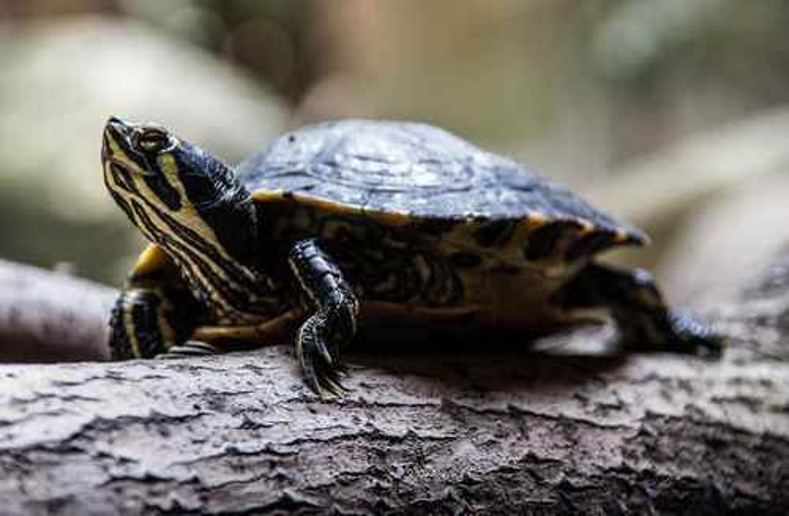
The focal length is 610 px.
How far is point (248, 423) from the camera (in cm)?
17.5
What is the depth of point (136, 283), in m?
0.255
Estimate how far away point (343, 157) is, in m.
0.246
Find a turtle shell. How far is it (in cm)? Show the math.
Pixel: (431, 190)
Opposite edges: (254, 155), (646, 240)
Apparent span = √((646 - 254)² + (240 - 155)²) = 401 px
True span ≈ 16.0 cm
Distance = focal length × true span / apparent span = 610 × 16.0 / 401 = 24.3 cm
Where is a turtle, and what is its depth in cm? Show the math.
Pixel: (366, 250)
Opposite edges: (120, 207), (717, 335)
Apparent span = √((717 - 120)² + (335 - 207)²) = 611 px
True span ≈ 24.0 cm
Distance = focal length × true span / apparent span = 610 × 24.0 / 611 = 24.0 cm
